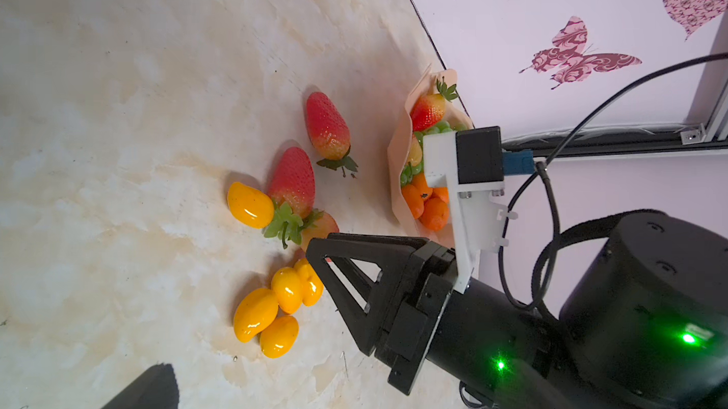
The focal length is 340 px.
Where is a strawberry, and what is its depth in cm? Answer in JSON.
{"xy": [327, 129], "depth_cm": 30.2}
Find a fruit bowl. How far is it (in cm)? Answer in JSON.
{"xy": [398, 147], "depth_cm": 36.8}
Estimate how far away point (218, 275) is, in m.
0.240
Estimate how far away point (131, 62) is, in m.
0.195
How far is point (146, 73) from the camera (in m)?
0.202
